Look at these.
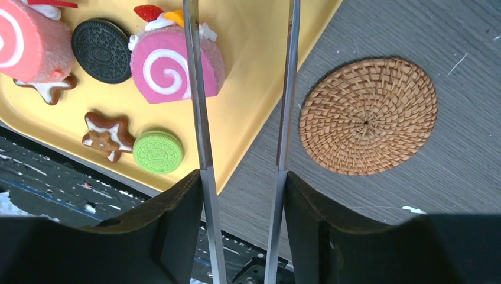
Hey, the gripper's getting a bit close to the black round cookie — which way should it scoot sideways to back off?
Right
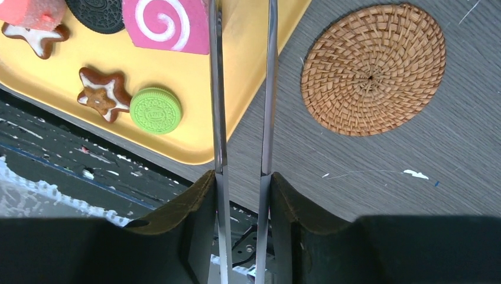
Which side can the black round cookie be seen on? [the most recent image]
Left
